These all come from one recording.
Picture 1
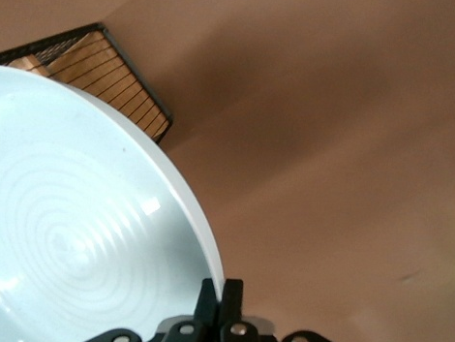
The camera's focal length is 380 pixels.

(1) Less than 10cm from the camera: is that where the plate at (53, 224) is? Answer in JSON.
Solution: {"result": false}
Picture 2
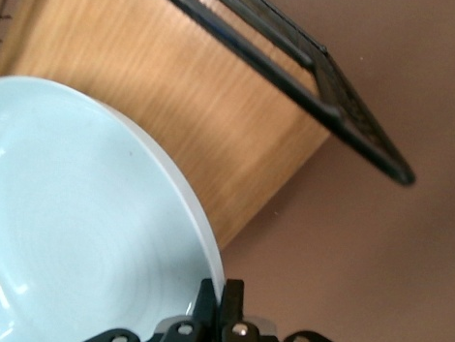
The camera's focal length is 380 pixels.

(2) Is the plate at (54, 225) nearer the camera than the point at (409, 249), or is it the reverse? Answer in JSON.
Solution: {"result": "plate at (54, 225)"}
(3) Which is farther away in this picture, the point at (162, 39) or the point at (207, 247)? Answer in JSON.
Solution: {"result": "point at (162, 39)"}
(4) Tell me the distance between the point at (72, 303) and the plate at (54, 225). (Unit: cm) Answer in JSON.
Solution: {"result_cm": 4.9}
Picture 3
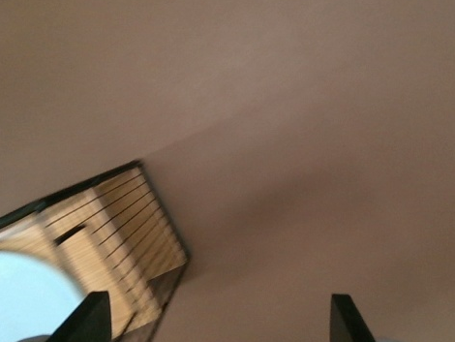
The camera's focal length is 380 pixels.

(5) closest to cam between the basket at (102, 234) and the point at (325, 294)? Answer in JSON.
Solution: {"result": "basket at (102, 234)"}
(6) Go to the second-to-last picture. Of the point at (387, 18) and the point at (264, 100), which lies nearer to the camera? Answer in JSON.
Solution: {"result": "point at (264, 100)"}
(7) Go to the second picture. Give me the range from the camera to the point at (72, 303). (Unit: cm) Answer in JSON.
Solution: {"result_cm": 21.4}
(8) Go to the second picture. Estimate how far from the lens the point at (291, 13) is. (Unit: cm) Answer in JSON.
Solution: {"result_cm": 30.7}
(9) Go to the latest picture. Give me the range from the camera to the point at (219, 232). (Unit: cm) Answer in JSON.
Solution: {"result_cm": 53.8}
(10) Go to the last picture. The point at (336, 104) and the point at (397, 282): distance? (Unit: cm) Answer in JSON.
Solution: {"result_cm": 26.8}
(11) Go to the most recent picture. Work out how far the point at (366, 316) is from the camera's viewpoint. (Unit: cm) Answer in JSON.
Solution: {"result_cm": 53.6}
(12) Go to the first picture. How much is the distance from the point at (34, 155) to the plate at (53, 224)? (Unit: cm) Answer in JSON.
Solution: {"result_cm": 3.8}
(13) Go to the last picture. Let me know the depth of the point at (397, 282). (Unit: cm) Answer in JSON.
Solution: {"result_cm": 52.2}
